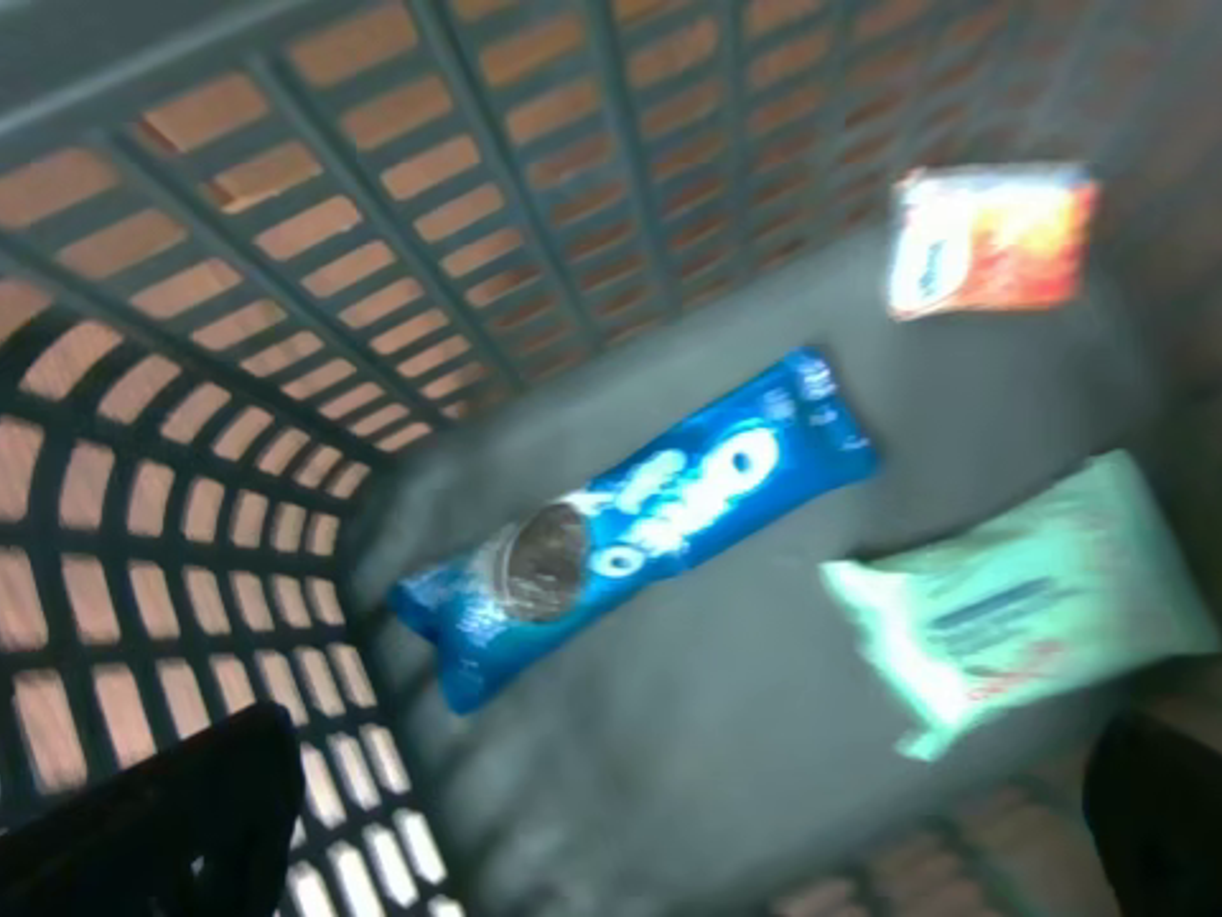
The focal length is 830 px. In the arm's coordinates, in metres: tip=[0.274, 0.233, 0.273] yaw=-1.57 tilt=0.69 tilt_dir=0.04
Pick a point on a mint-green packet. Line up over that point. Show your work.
Mint-green packet: at (1017, 625)
Where the gripper would land: (701, 680)
Offset right in the picture ≈ 0.121 m
Offset up in the picture ≈ 0.022 m
Picture right, in the arm's axes = (cos(yaw), sin(yaw)) = (cos(-1.57), sin(-1.57)) = (0.001, -1.000)
Picture up, in the arm's axes = (-sin(yaw), cos(yaw)) = (1.000, 0.001)
Move = offset right × picture right + offset up × picture up = 0.121 × (0.001, -1.000) + 0.022 × (1.000, 0.001) = (0.022, -0.121) m
Goal = tip + move = (0.274, 0.233) + (0.022, -0.121) = (0.296, 0.112) m
Length of the move = √(0.022² + (-0.121)²) = 0.123 m
Lined up to begin with (within 0.02 m)? 0.123 ≥ 0.02, so no
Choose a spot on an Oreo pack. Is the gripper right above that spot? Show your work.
Oreo pack: at (632, 520)
Where the gripper would land: (701, 680)
Offset right in the picture ≈ -0.028 m
Offset up in the picture ≈ 0.062 m
Picture right, in the arm's axes = (cos(yaw), sin(yaw)) = (cos(-1.57), sin(-1.57)) = (0.001, -1.000)
Picture up, in the arm's axes = (-sin(yaw), cos(yaw)) = (1.000, 0.001)
Move = offset right × picture right + offset up × picture up = -0.028 × (0.001, -1.000) + 0.062 × (1.000, 0.001) = (0.062, 0.028) m
Goal = tip + move = (0.274, 0.233) + (0.062, 0.028) = (0.336, 0.261) m
Length of the move = √(0.062² + 0.028²) = 0.068 m
Lined up (within 0.02 m)? 0.068 ≥ 0.02, so no
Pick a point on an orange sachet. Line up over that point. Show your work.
Orange sachet: at (994, 240)
Where the gripper would land: (701, 680)
Offset right in the picture ≈ 0.121 m
Offset up in the picture ≈ 0.179 m
Picture right, in the arm's axes = (cos(yaw), sin(yaw)) = (cos(-1.57), sin(-1.57)) = (0.001, -1.000)
Picture up, in the arm's axes = (-sin(yaw), cos(yaw)) = (1.000, 0.001)
Move = offset right × picture right + offset up × picture up = 0.121 × (0.001, -1.000) + 0.179 × (1.000, 0.001) = (0.179, -0.121) m
Goal = tip + move = (0.274, 0.233) + (0.179, -0.121) = (0.453, 0.112) m
Length of the move = √(0.179² + (-0.121)²) = 0.216 m
Lined up to begin with (within 0.02 m)? 0.216 ≥ 0.02, so no
